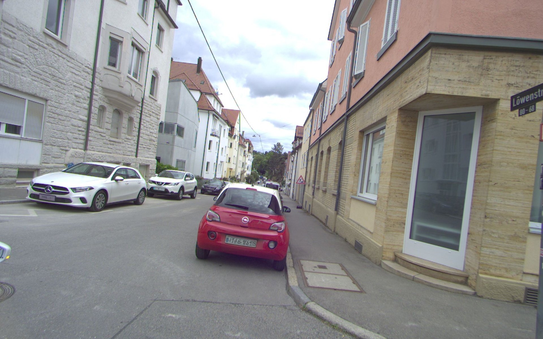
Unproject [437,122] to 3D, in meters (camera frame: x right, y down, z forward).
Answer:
(3.30, -1.05, 5.59)

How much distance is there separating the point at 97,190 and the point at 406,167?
26.9 ft

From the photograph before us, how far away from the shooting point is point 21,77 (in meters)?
9.47

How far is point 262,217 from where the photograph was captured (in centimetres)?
495

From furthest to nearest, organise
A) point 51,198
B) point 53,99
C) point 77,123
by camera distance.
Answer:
point 77,123, point 53,99, point 51,198

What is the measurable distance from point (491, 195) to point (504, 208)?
0.90 ft

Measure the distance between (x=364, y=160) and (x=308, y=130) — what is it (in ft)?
62.9

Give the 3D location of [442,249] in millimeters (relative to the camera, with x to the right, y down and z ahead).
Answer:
(3212, 1316, 5278)

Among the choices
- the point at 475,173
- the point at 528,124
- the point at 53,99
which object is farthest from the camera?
the point at 53,99

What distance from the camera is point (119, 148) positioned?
15649mm

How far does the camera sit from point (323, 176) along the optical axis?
14874 millimetres

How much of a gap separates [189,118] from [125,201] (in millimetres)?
21768

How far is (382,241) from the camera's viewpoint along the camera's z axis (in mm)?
5893

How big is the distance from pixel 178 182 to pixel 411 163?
1209cm

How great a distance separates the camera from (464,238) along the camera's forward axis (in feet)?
16.5

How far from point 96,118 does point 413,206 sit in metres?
14.2

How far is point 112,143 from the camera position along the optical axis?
1499 cm

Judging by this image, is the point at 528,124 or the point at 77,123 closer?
the point at 528,124

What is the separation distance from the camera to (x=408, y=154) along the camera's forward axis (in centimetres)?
577

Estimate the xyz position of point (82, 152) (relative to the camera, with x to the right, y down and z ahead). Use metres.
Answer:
(-8.70, -1.10, 12.75)

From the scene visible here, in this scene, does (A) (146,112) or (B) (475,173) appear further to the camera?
(A) (146,112)

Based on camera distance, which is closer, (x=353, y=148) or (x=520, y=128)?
(x=520, y=128)

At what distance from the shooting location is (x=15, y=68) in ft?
30.4
